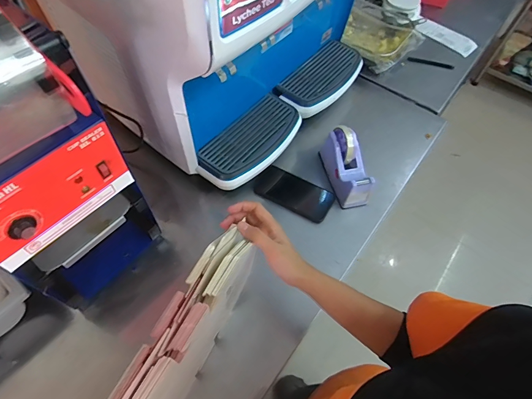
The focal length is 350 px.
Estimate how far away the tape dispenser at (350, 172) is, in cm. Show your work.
Opposite edges: (331, 130), (361, 205)
True size across the view: about 17.6 cm
Size in pixels = sqrt((361 - 331)^2 + (205 - 130)^2) = 81 px
Distance = focal length * true size / size in pixels = 350 * 17.6 / 81 = 76.0 cm
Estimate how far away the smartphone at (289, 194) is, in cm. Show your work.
Opposite edges: (258, 176), (329, 210)
True size across the view: about 17.4 cm
Size in pixels = sqrt((329 - 258)^2 + (210 - 176)^2) = 79 px
Distance = focal length * true size / size in pixels = 350 * 17.4 / 79 = 77.1 cm
